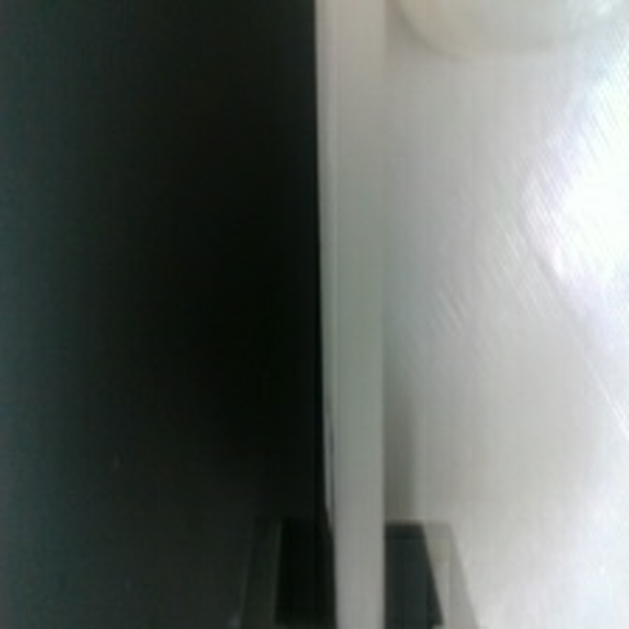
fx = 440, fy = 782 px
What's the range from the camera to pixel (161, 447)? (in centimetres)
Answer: 9.4 centimetres
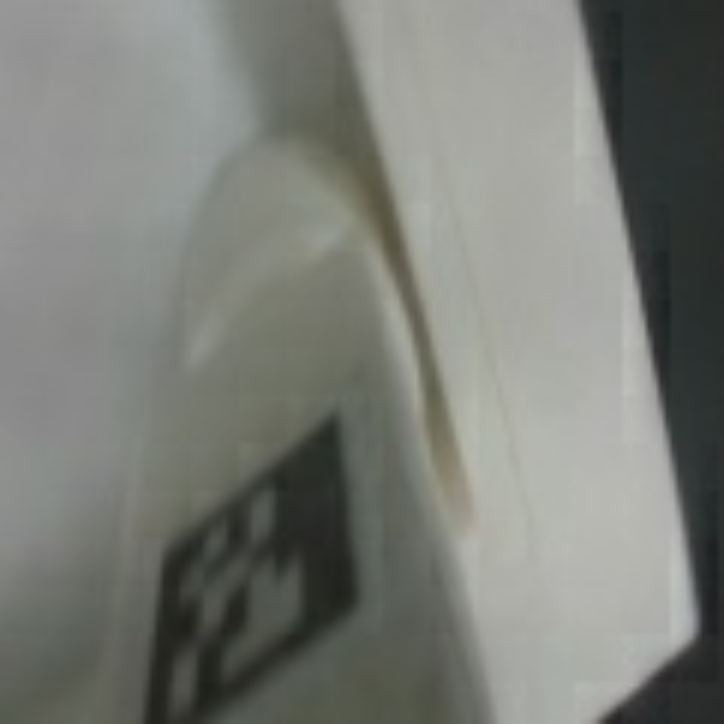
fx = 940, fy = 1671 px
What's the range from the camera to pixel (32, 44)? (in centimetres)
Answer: 13.5 centimetres
